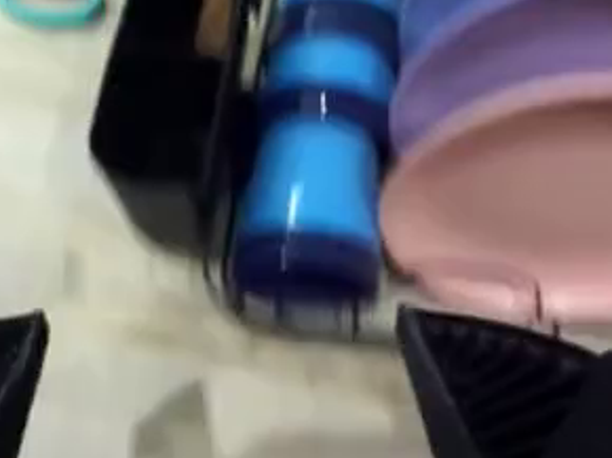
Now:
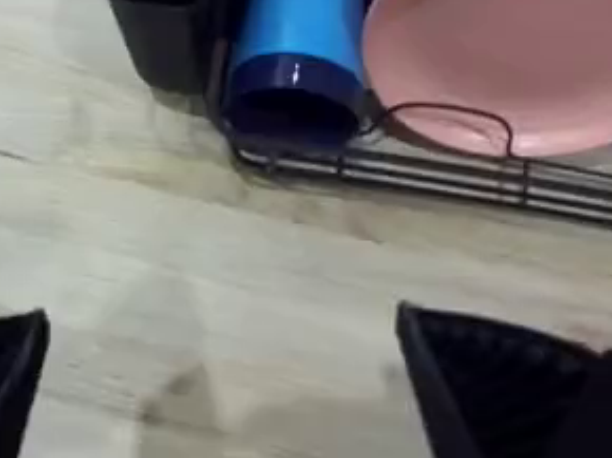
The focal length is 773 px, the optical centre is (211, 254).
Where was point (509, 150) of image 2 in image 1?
[539, 310]
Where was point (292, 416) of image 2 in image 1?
out of view
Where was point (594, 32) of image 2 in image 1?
out of view
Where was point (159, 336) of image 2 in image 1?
out of view
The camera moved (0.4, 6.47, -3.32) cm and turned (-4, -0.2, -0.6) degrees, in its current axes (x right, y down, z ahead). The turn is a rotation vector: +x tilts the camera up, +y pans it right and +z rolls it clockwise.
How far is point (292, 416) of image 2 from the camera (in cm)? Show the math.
Match in image 1: out of view, so can't triangulate
Depth: about 44.1 cm
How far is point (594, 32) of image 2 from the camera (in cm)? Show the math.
Match in image 1: out of view, so can't triangulate
Depth: about 38.8 cm
